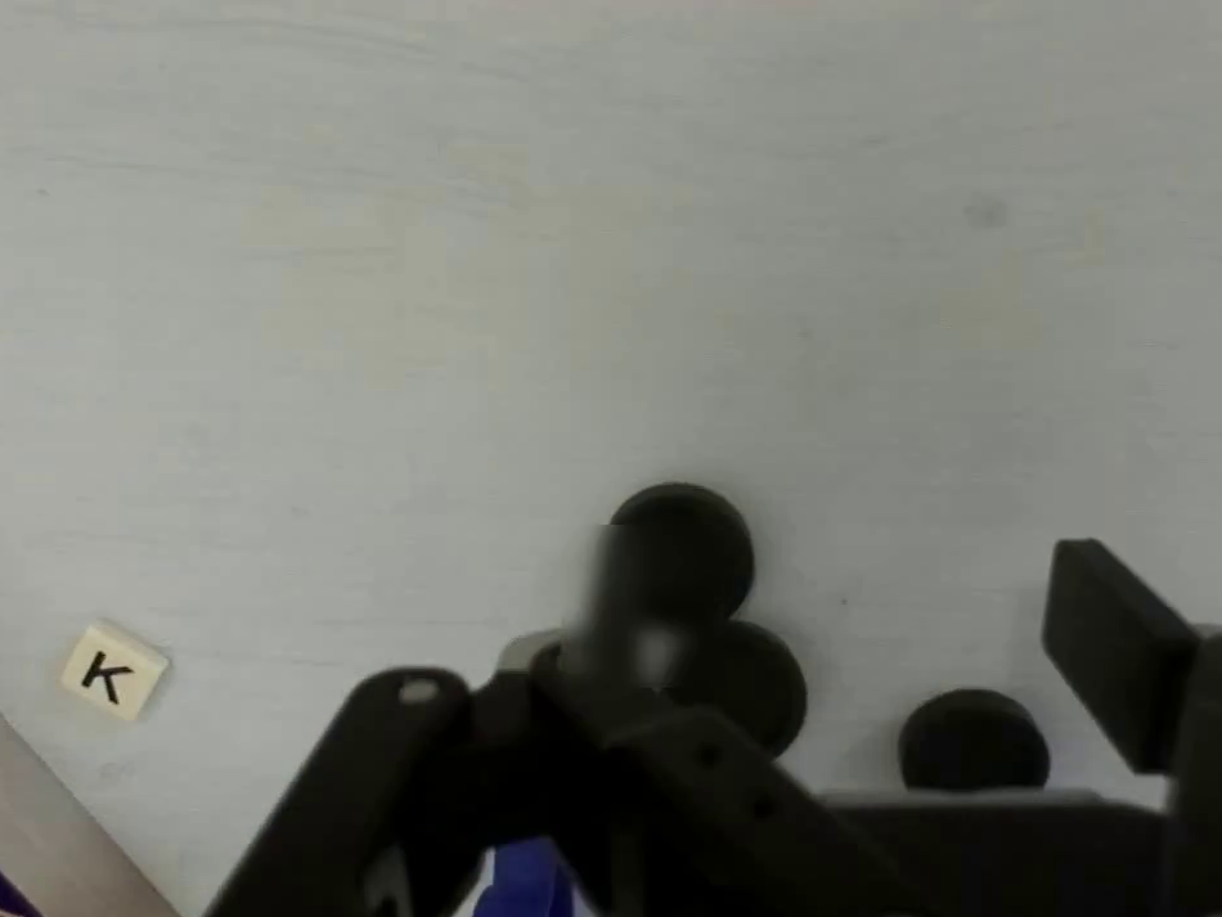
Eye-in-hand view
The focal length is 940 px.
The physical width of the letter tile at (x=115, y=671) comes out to two centimetres.
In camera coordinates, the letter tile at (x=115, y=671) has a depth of twenty-one centimetres.
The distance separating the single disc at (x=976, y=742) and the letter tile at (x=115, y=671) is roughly nineteen centimetres.
